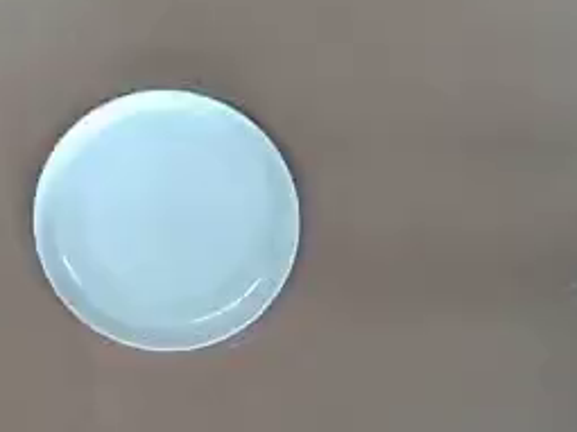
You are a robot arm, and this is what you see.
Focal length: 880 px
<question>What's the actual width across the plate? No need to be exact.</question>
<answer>184 mm</answer>
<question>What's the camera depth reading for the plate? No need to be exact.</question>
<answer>621 mm</answer>
